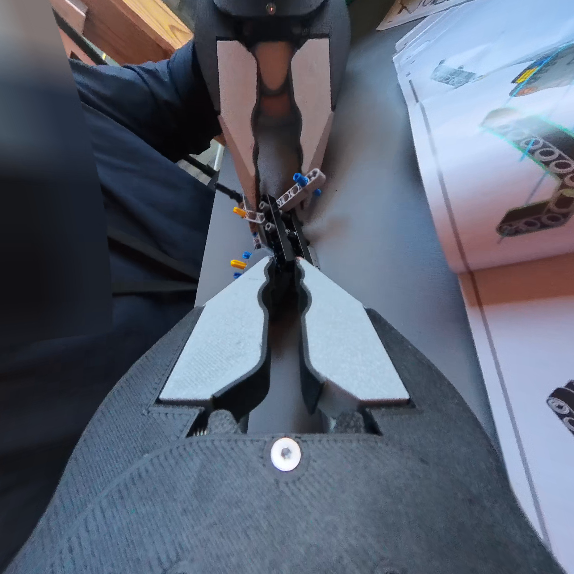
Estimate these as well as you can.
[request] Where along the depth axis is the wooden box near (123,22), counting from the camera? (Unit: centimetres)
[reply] roughly 71.3 centimetres
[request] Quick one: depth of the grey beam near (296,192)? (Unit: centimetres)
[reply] roughly 16.4 centimetres
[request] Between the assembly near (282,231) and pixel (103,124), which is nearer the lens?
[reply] the assembly near (282,231)
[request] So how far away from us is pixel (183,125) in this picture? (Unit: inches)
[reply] roughly 15.0 inches
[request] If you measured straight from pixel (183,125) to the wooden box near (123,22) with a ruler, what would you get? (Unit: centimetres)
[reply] roughly 70.0 centimetres
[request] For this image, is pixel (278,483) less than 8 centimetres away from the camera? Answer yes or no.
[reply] yes
